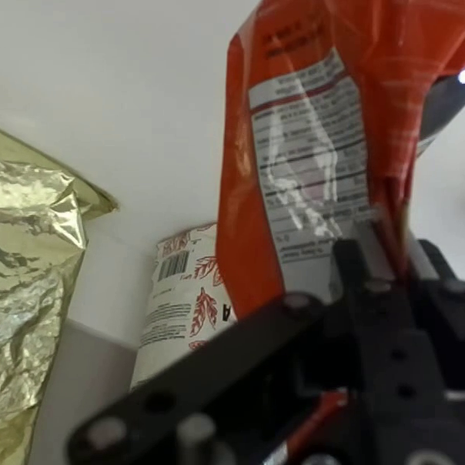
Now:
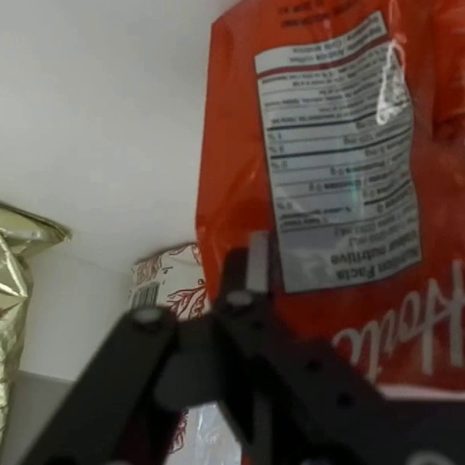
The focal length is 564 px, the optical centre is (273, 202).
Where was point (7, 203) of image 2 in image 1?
[77, 173]
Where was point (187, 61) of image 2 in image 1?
hidden
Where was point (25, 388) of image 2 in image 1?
[67, 329]
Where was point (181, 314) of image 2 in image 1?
[208, 274]
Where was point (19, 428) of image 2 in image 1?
[60, 361]
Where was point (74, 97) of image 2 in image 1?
[180, 84]
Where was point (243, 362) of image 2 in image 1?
on the gripper
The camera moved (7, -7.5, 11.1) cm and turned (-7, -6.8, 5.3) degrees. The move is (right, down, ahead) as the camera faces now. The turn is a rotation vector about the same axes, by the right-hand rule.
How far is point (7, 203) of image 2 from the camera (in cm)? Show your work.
Match in image 1: (77, 173)
Lens distortion: small
Without the rotation = (77, 173) rotated by (7, 6.8, -5.3) degrees = (143, 120)
Parallax in x = 143 - 7 = 136 px
Pixels from centre = 143 - 273 = -130 px
Depth = (focal length * move right - pixels from centre * move ahead) / parallax = (564 * 7 - (-130) * 11.1) / 136 = (3948 - (-1443)) / 136 = 5391 / 136 = 39.6 cm
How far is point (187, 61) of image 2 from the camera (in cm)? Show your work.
Match in image 1: hidden, so can't triangulate
Estimated depth ~ 24.8 cm
